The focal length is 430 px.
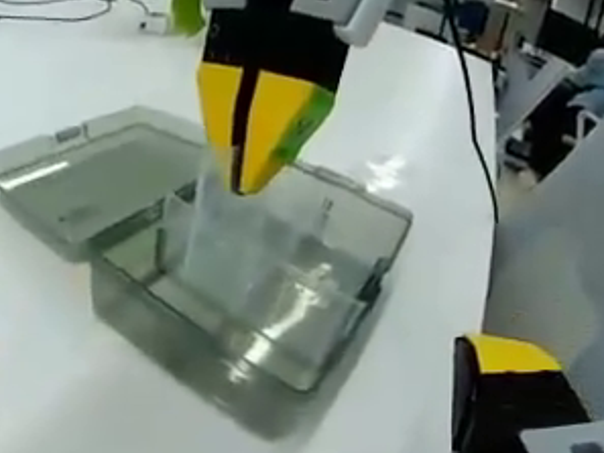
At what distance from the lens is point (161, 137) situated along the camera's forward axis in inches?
12.16

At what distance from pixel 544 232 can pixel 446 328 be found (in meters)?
0.15

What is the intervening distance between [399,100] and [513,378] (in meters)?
0.64

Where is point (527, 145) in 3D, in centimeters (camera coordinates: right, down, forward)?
(155.1, -47.3, 258.7)

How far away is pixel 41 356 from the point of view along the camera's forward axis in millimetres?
164

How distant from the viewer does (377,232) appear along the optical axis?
0.28 m

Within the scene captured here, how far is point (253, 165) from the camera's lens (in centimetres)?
14.8

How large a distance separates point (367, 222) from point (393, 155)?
212 mm

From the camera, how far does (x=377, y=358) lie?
0.752ft

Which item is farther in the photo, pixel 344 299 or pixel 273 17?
pixel 344 299

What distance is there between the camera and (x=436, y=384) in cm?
22.3

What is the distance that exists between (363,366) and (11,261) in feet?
0.66

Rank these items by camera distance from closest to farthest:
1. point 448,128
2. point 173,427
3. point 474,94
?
point 173,427 < point 448,128 < point 474,94

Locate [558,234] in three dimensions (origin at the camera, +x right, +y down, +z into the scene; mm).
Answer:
(215, 16, 313)

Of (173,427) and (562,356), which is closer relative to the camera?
(173,427)

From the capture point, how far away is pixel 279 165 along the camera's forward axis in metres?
0.15

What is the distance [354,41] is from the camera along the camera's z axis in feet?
0.43
